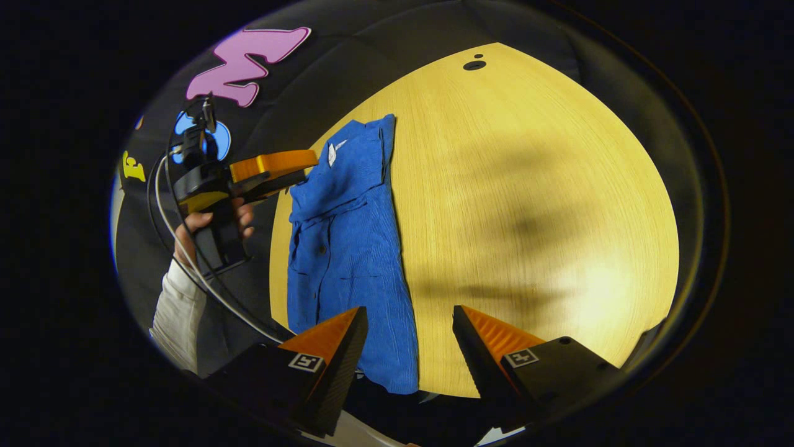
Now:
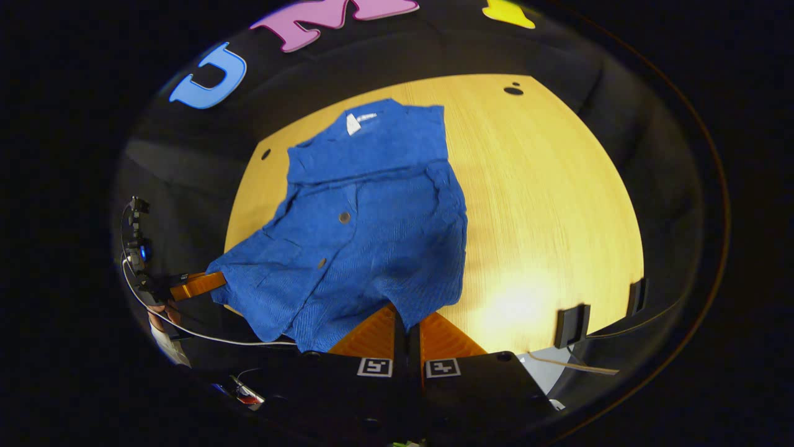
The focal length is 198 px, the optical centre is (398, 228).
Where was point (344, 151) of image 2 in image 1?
[323, 186]
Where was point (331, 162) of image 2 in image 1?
[316, 197]
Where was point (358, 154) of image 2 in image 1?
[329, 188]
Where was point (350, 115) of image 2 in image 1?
[330, 145]
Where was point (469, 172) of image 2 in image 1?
[409, 193]
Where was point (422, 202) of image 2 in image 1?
[366, 234]
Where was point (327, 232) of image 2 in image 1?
[314, 262]
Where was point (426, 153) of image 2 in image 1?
[365, 181]
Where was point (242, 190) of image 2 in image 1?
[274, 221]
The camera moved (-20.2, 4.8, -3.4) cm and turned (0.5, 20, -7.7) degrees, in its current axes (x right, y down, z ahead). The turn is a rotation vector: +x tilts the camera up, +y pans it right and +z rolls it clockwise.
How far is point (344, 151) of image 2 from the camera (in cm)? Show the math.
Match in image 1: (323, 186)
Lens distortion: too large to triangulate
Depth by eye ≈ 42.9 cm
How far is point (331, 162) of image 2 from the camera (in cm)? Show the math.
Match in image 1: (316, 197)
Lens distortion: too large to triangulate
Depth by eye ≈ 42.4 cm
